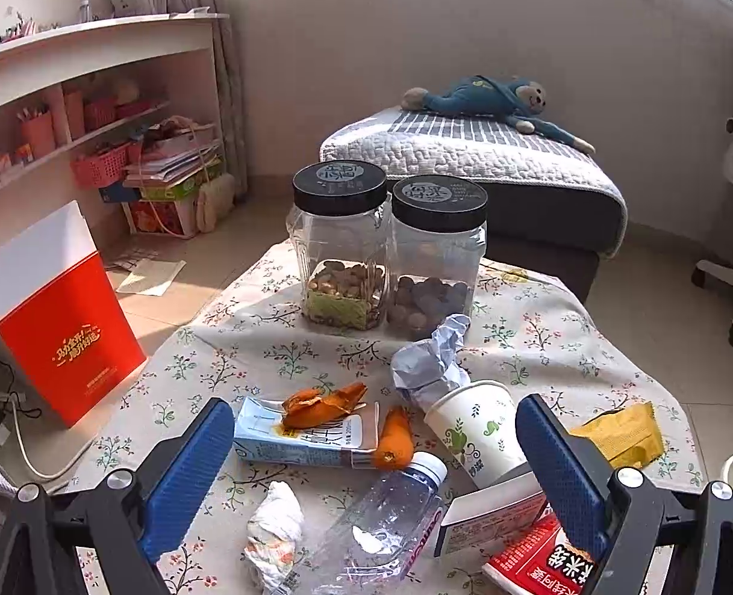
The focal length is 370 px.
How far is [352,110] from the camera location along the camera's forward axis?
113.0 cm

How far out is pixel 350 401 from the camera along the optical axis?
29.5cm

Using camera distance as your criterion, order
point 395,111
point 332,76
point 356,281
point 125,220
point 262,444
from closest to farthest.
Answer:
point 262,444, point 356,281, point 395,111, point 332,76, point 125,220

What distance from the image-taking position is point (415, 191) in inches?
13.32

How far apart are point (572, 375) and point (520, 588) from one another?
0.235 metres

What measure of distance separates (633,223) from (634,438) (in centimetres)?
116.1

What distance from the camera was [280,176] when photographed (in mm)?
1323

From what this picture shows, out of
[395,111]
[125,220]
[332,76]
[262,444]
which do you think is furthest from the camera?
[125,220]

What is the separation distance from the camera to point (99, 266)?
55.5cm

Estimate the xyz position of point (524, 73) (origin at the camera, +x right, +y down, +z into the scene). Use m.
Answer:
(0.480, -0.690, 0.913)

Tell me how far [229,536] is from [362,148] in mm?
604

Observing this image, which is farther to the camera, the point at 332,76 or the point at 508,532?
the point at 332,76

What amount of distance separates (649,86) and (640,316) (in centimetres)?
75.1

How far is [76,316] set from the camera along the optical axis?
20.98 inches

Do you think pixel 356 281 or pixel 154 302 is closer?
pixel 356 281

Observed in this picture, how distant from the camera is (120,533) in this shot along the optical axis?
4.9 cm

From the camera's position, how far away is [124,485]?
0.202 ft

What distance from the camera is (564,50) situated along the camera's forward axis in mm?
827

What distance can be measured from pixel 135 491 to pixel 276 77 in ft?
4.392

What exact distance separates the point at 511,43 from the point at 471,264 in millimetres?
967

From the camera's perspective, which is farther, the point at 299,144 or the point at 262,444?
the point at 299,144

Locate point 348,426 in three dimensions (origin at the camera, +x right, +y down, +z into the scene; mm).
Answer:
(-15, 102, 282)

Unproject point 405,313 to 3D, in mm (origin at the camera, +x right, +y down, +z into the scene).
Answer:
(41, 16, 388)
